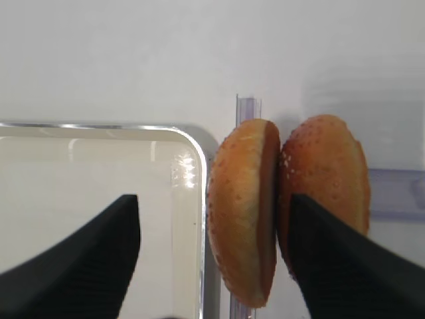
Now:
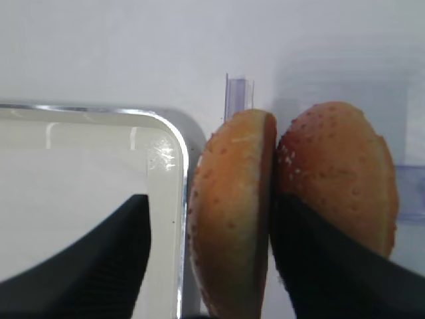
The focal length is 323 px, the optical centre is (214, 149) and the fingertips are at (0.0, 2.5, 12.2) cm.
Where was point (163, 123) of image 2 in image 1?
[182, 136]
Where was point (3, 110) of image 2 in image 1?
[32, 129]
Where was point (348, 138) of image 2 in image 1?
[330, 143]
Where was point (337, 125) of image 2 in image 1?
[322, 132]
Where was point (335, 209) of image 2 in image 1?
[321, 198]
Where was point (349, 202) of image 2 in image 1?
[331, 193]
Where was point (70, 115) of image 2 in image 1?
[94, 132]
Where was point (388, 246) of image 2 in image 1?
[364, 227]
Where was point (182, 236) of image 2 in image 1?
[203, 233]
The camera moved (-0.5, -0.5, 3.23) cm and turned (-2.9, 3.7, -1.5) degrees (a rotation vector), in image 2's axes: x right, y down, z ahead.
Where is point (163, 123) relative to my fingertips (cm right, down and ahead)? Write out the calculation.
In image 1: (182, 136)
Lens distortion: small
With the camera's turn undone = (182, 136) rotated by (2.9, -3.7, 1.5) degrees = (161, 118)
Disparity in y = 118 − 123 = -5 px, too small to triangulate
Depth by eye ≈ 19.2 cm
Right of the camera = (x − centre x) × depth ÷ focal length = (163 − 214) × 19.2 ÷ 323 = -3.0 cm
Down from the camera = (y − centre y) × depth ÷ focal length = (123 − 149) × 19.2 ÷ 323 = -1.5 cm
From the fingertips = (right, down, depth) − fingertips = (-3.0, -1.5, 19.2) − (0.0, 2.5, 12.2) = (-3.0, -4.0, 7.0) cm
Between the fingers? no
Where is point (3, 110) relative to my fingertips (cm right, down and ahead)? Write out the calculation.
In image 1: (32, 129)
Lens distortion: small
With the camera's turn undone = (32, 129) rotated by (2.9, -3.7, 1.5) degrees = (3, 106)
Disparity in y = 106 − 110 = -4 px, too small to triangulate
Depth by eye ≈ 20.9 cm
Right of the camera ≈ -13.5 cm
Down from the camera ≈ -2.5 cm
From the fingertips = (right, down, depth) − fingertips = (-13.5, -2.5, 20.9) − (0.0, 2.5, 12.2) = (-13.5, -5.0, 8.7) cm
Between the fingers? no
